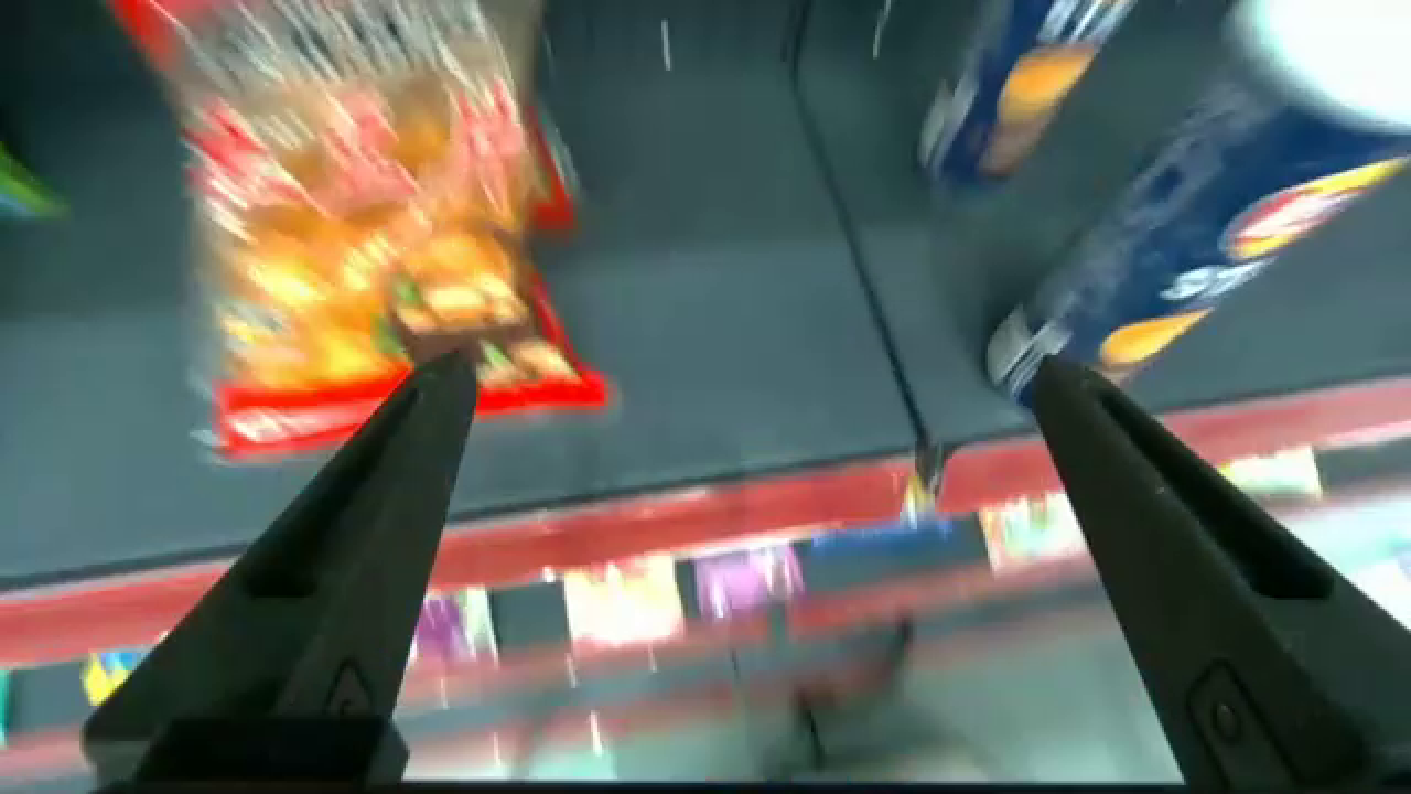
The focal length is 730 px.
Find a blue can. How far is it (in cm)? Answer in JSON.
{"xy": [1275, 153], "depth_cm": 22.5}
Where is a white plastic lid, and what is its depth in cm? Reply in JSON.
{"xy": [1330, 45], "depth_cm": 20.7}
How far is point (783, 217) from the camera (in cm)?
41.9
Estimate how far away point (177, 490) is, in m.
0.321
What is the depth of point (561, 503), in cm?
33.4
